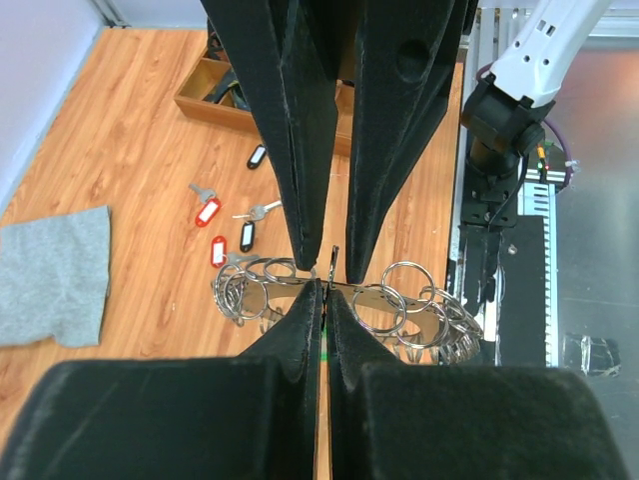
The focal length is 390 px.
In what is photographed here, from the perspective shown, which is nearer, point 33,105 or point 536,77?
point 536,77

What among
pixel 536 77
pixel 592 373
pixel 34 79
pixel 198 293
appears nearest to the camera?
pixel 536 77

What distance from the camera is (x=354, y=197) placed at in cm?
11.8

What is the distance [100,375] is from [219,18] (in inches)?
3.49

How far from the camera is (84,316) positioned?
529 millimetres

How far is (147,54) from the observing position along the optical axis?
2.422 ft

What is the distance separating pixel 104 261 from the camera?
56.2cm

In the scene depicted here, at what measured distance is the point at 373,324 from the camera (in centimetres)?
48.6

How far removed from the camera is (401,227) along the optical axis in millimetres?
531

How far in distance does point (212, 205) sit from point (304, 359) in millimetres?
535

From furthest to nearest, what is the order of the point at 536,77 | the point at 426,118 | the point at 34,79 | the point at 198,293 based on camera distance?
1. the point at 34,79
2. the point at 198,293
3. the point at 536,77
4. the point at 426,118

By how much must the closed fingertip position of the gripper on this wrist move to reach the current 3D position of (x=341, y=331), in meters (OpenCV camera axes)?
(0.005, 0.003, -0.054)

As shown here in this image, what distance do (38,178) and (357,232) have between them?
0.73 m

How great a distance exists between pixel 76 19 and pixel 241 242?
0.60m

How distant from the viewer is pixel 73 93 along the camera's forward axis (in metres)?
0.72

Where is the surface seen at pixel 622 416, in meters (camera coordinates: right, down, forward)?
(0.317, 0.184, 0.411)

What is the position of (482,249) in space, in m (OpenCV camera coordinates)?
(0.204, 0.008, 0.504)

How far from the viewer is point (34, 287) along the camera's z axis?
1.795 ft

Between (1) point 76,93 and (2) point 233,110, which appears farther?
(1) point 76,93

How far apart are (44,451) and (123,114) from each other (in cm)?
77.6

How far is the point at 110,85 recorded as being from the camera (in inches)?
28.28

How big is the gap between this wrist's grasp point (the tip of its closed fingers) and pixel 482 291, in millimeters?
390

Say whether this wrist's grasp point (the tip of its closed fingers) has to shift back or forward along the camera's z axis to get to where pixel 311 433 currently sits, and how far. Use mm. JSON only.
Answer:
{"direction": "back", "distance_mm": 86}

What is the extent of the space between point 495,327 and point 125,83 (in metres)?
0.74

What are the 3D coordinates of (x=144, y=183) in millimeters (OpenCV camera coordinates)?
(-290, -96, 619)

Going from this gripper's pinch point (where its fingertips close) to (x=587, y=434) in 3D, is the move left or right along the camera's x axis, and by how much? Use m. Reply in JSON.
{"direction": "right", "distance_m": 0.022}

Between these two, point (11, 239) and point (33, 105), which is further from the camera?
point (33, 105)
